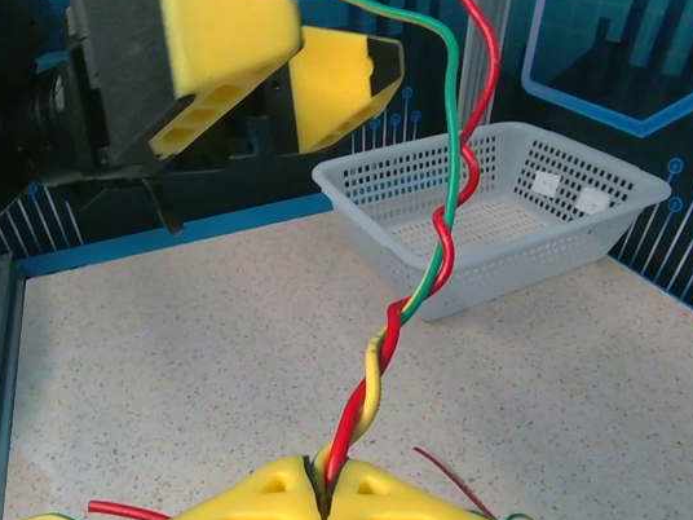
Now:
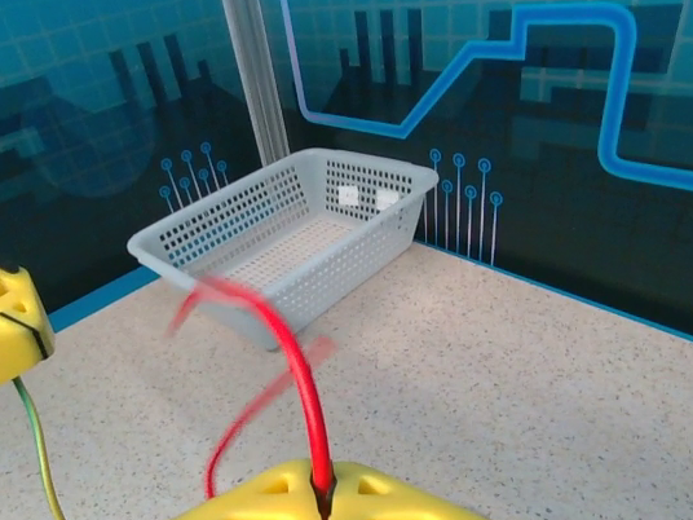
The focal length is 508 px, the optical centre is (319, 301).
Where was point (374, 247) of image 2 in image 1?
[569, 248]
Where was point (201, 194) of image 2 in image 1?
[386, 140]
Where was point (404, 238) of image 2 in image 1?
[598, 249]
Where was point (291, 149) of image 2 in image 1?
[493, 117]
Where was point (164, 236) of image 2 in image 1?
[348, 172]
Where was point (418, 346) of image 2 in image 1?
[591, 369]
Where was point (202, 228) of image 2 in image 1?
[385, 175]
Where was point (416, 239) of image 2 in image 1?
[611, 253]
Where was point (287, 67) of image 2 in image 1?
[524, 27]
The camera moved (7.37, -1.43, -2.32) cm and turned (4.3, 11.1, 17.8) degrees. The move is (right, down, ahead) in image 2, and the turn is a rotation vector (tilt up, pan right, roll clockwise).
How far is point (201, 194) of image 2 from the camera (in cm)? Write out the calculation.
Match in image 1: (386, 140)
Lens distortion: small
Corrected for the turn = (386, 140) rotated by (-4.3, -11.1, -17.8) degrees = (243, 183)
Parallax in x = 243 − 201 = 42 px
Pixels from centre = 243 − 319 = -76 px
Depth = (focal length × move right − pixels from centre × move ahead) / parallax = (508 × 7.37 − (-76) × (-2.32)) / 42 = (3743.96 − 176.32) / 42 = 3567.64 / 42 = 84.9 cm
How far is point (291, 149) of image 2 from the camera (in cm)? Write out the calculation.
Match in image 1: (493, 117)
Lens distortion: small
Corrected for the turn = (493, 117) rotated by (-4.3, -11.1, -17.8) degrees = (333, 137)
Parallax in x = 333 − 291 = 42 px
Pixels from centre = 333 − 319 = 14 px
Depth = (focal length × move right − pixels from centre × move ahead) / parallax = (508 × 7.37 − 14 × (-2.32)) / 42 = (3743.96 − (-32.48)) / 42 = 3776.44 / 42 = 89.9 cm
